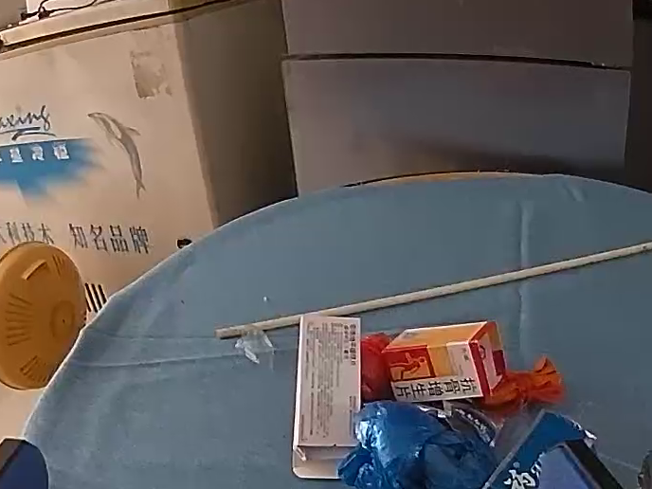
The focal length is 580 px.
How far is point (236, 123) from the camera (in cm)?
124.1
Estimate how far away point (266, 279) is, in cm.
64.5
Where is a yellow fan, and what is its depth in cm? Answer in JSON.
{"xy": [27, 315], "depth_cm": 115.9}
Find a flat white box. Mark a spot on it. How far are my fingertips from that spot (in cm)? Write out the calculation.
Where the fingertips would meet: at (288, 428), depth ≈ 13.1 cm
Flat white box: at (325, 395), depth ≈ 41.8 cm
Forward = object depth - fingertip depth = 41.8 - 13.1 = 28.7 cm
Right of the fingertips ≈ 2.6 cm
Down from the fingertips ≈ 5.2 cm
Straight-line distance = √(forward² + right² + down²) = √(28.7² + 2.6² + 5.2²) = 29.3 cm
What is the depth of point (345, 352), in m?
0.43
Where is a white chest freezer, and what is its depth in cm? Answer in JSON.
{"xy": [74, 158], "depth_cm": 127.7}
